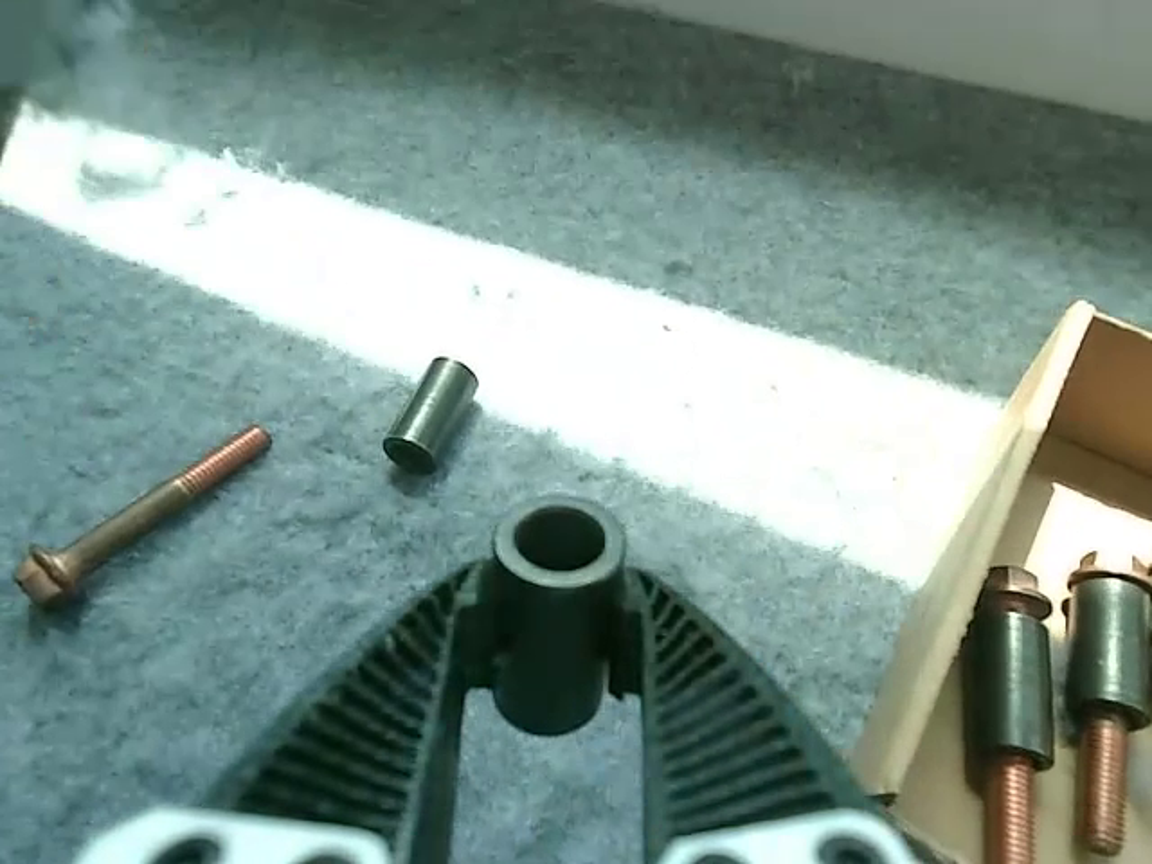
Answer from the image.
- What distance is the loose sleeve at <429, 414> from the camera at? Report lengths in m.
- Approx. 0.246 m.
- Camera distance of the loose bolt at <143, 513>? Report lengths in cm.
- Approx. 23.2 cm.
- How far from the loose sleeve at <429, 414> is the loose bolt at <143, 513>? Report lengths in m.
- Approx. 0.084 m.
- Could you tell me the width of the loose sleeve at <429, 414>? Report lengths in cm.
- Approx. 1.6 cm.
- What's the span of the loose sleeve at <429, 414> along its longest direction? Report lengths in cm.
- Approx. 3.7 cm.
